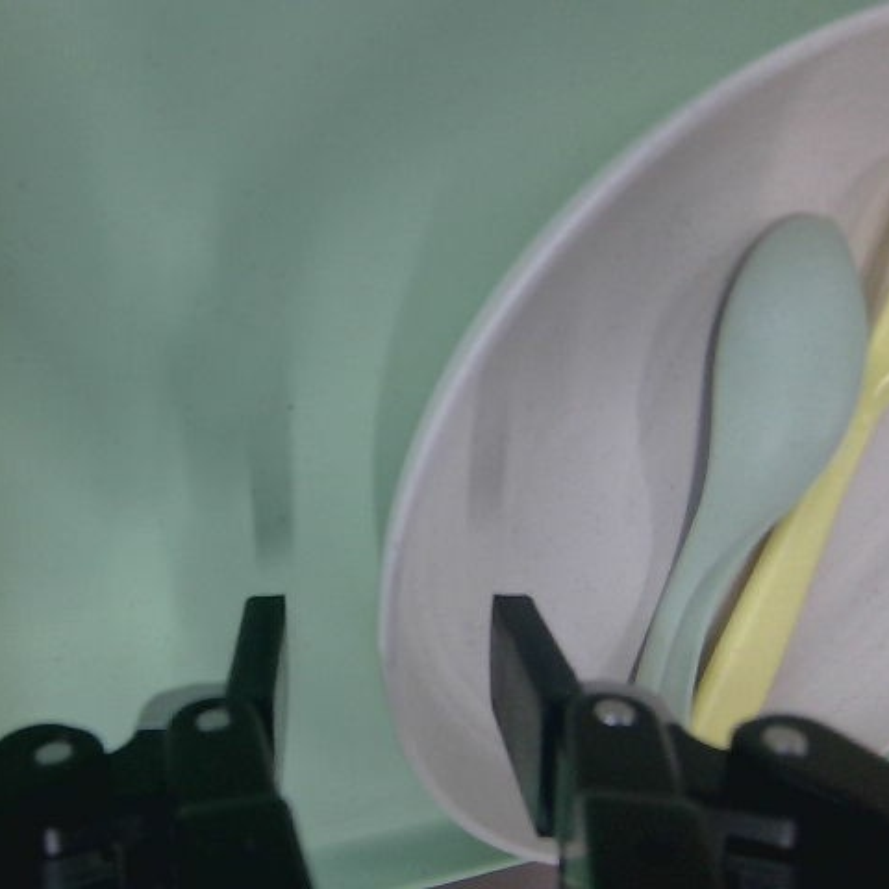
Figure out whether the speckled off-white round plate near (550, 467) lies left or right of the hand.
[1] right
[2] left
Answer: 1
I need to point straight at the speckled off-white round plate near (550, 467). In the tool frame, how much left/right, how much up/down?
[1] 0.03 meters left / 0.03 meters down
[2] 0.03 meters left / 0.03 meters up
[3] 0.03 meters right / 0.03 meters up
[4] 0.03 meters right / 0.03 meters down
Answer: 3
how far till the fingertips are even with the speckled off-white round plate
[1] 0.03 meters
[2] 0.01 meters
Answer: 1
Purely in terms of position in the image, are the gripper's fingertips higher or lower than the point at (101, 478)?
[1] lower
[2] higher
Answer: 1
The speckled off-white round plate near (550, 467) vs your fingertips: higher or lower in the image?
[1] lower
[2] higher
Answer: 2
